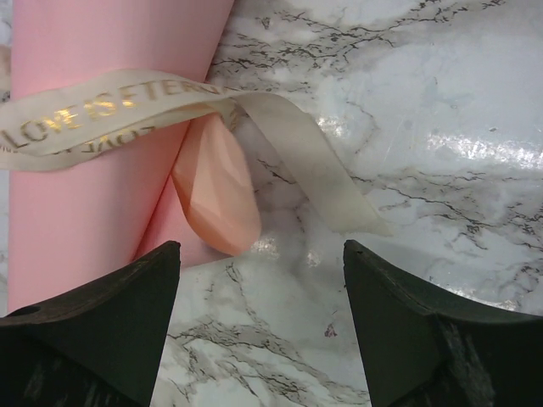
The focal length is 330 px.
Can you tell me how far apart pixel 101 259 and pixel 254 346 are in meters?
0.11

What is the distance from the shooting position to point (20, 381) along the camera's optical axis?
0.193ft

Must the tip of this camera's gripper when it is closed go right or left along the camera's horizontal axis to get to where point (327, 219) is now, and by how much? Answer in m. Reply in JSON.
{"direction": "right", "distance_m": 0.037}

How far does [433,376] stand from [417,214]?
0.12 metres

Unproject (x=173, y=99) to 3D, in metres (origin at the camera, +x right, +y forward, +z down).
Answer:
(-0.046, 0.152, -0.048)

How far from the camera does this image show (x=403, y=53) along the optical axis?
16.8 centimetres

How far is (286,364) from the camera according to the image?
0.673ft

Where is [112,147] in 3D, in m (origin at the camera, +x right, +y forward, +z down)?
(-0.075, 0.154, -0.027)

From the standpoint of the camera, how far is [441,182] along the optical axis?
16.8 cm

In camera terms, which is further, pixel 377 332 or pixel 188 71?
pixel 188 71

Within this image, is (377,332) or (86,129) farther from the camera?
(86,129)

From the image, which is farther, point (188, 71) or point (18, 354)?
point (188, 71)

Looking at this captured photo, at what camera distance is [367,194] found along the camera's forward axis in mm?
180

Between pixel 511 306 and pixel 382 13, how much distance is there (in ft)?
0.53

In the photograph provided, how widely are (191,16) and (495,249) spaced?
18.6cm

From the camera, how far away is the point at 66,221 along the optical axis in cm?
17.0

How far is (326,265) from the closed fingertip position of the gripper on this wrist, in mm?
58

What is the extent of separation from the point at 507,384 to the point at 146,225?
18.2 centimetres

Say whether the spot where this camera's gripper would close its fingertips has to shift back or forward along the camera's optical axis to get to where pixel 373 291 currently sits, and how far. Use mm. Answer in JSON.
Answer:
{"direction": "back", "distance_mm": 46}

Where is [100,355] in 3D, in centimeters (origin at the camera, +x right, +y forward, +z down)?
(-4.3, 8.1, 3.7)

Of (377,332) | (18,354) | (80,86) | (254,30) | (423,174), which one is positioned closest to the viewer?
(18,354)

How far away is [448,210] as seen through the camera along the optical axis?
168 mm

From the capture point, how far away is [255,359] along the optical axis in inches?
8.34

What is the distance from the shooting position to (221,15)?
0.586ft

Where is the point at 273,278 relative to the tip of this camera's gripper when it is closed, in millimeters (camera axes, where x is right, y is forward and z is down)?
(6, 54, 25)

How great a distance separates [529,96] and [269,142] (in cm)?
12.9

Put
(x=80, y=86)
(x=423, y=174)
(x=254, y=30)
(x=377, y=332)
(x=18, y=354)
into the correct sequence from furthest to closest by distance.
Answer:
(x=254, y=30) > (x=423, y=174) > (x=80, y=86) > (x=377, y=332) > (x=18, y=354)
